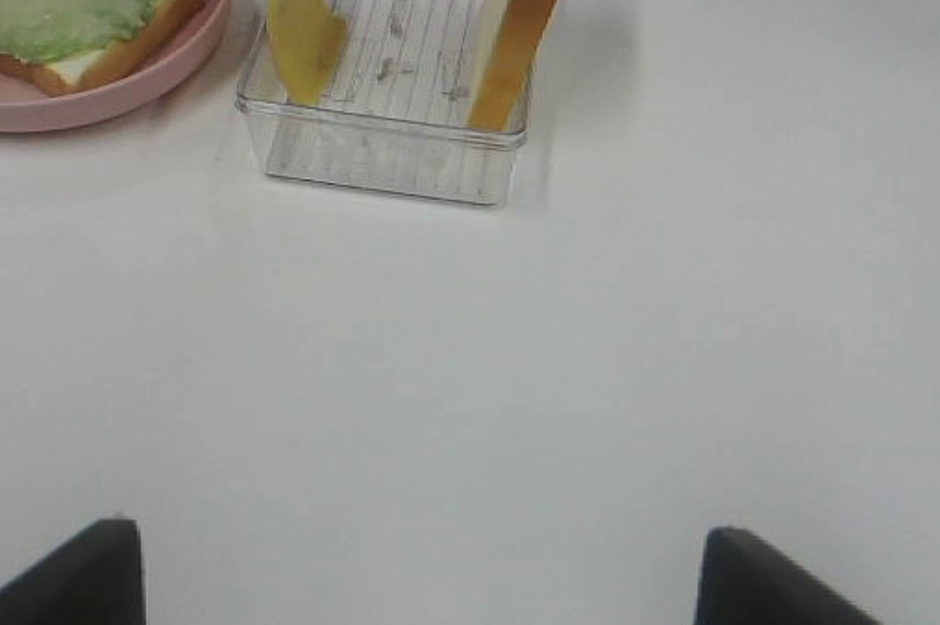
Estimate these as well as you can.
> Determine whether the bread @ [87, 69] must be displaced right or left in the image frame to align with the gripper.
Right
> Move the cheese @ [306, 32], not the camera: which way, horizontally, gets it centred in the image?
Right
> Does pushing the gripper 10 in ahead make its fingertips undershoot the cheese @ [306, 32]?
Yes
